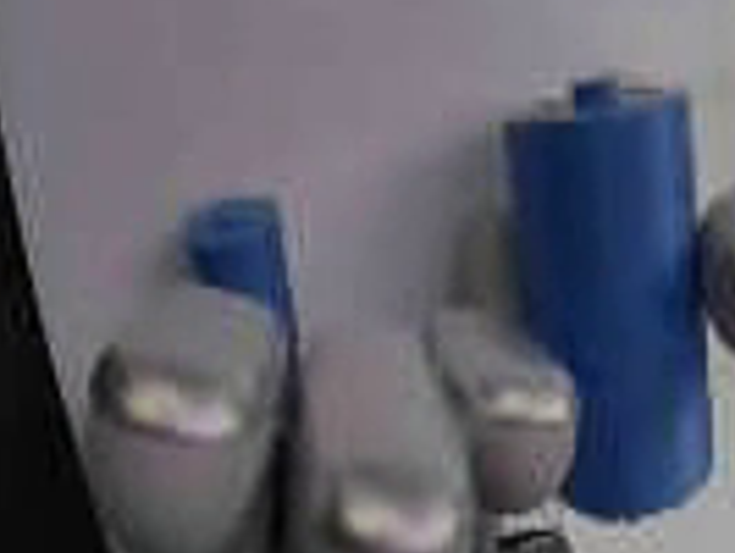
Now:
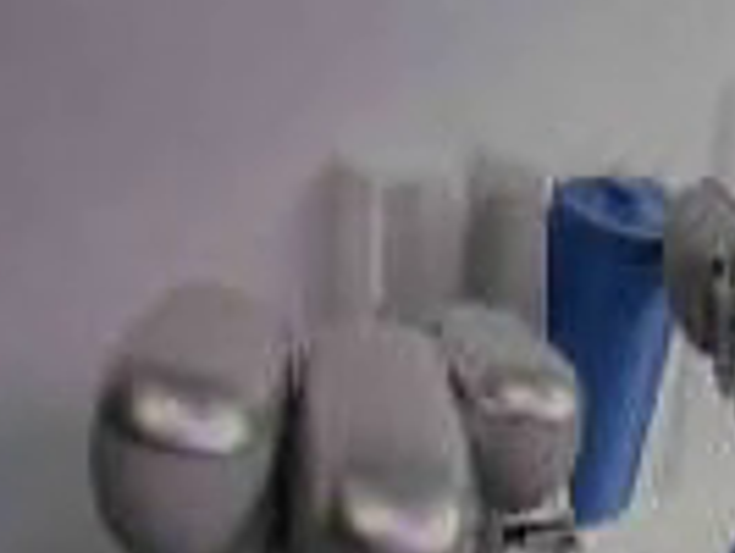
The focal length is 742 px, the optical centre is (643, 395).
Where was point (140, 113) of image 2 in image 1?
[440, 33]
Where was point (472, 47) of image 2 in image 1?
out of view
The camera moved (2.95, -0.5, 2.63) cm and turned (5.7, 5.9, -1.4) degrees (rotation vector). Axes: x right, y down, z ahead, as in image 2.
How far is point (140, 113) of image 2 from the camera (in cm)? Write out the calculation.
Match in image 1: (440, 33)
Lens distortion: too large to triangulate
Depth by eye ≈ 9.4 cm
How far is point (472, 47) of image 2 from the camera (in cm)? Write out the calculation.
Match in image 1: out of view, so can't triangulate
Depth by eye ≈ 13.4 cm
